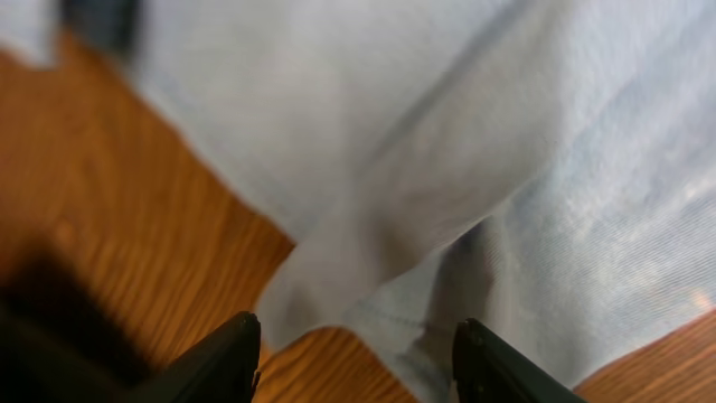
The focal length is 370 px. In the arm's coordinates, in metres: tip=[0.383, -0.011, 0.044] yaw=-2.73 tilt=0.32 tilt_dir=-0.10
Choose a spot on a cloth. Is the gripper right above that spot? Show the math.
Cloth: pixel (465, 140)
Spot straight below the gripper: (387, 263)
Offset right in the image ≈ 0.023 m
Offset up in the image ≈ 0.046 m
Image right, in the arm's axes = (cos(yaw), sin(yaw)) = (cos(-2.73), sin(-2.73)) = (-0.916, -0.400)
Image up, in the arm's axes = (-sin(yaw), cos(yaw)) = (0.400, -0.916)
Move = offset right × image right + offset up × image up = 0.023 × (-0.916, -0.400) + 0.046 × (0.400, -0.916) = (-0.003, -0.051) m
New position = tip + move = (0.383, -0.011) + (-0.003, -0.051) = (0.380, -0.062) m
Length of the move = √((-0.003)² + (-0.051)²) = 0.051 m
Lined up (within 0.02 m)? 0.051 ≥ 0.02, so no
